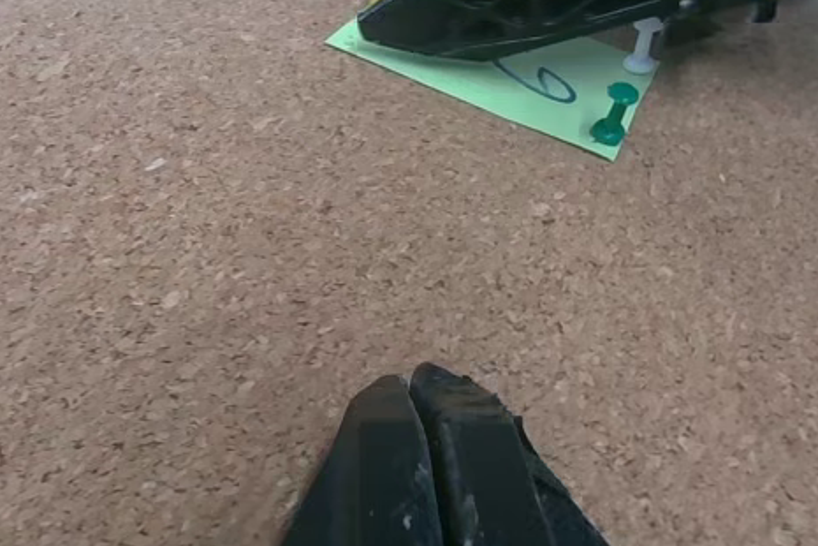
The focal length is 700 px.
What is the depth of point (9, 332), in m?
0.108
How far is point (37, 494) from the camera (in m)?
0.092
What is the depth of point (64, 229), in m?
0.123
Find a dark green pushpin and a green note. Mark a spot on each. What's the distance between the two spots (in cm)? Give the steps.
Dark green pushpin: pixel (609, 131), depth: about 15.7 cm
Green note: pixel (551, 90), depth: about 16.9 cm
Difference in the image plane: about 1.7 cm
Depth difference = 16.9 - 15.7 = 1.2 cm
Total distance = sqrt(difference in the image plane^2 + depth difference^2) = sqrt(1.7^2 + 1.2^2) = 2.1 cm
